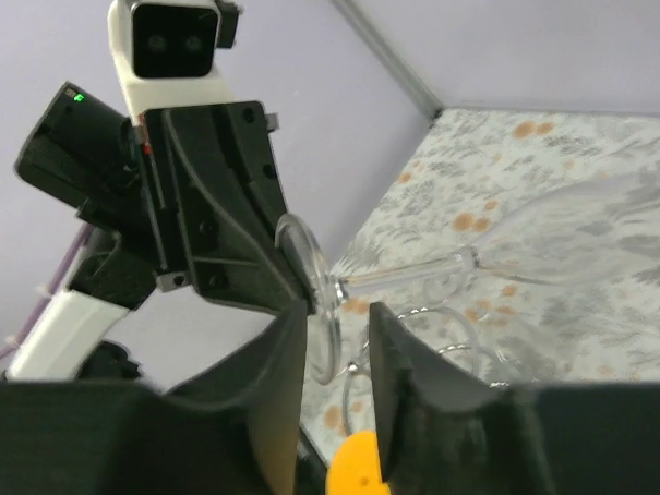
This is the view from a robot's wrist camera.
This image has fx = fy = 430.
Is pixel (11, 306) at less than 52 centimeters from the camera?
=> no
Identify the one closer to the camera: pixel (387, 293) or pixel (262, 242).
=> pixel (262, 242)
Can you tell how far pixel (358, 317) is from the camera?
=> 80.9 centimeters
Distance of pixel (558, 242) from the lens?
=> 59.8 centimeters
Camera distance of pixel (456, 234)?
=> 74.3 centimeters
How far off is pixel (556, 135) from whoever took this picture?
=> 70.1 centimeters
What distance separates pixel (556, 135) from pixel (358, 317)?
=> 46.8 centimeters
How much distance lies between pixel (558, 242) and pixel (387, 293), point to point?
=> 30.3 centimeters
